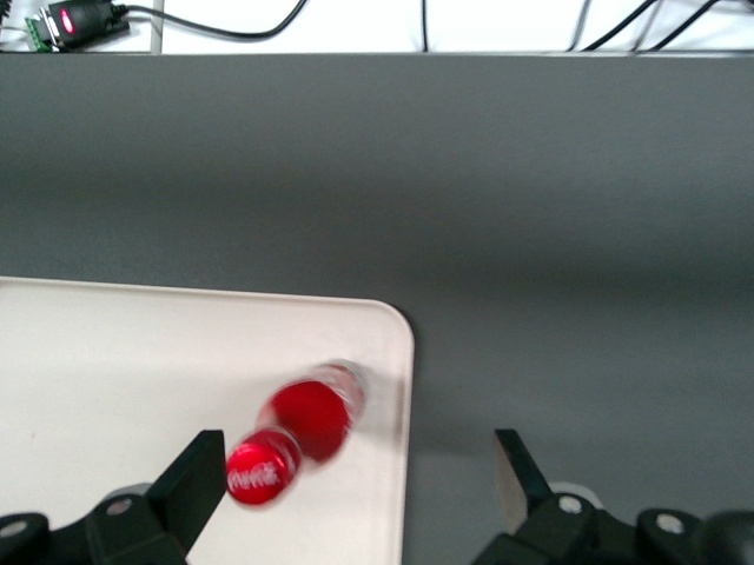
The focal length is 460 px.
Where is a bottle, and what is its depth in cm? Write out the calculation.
Pixel: (304, 420)
Endpoints: (271, 397), (317, 463)
Apparent span = sqrt((317 - 271)^2 + (463 - 397)^2) = 80 px
Actual span: about 4.5 cm
Distance from the camera = focal length * actual span / apparent span = 460 * 4.5 / 80 = 25.9 cm
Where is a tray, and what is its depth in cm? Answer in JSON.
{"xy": [116, 371], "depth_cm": 37.6}
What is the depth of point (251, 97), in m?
0.389
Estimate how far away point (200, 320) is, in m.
0.376
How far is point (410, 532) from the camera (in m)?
0.359
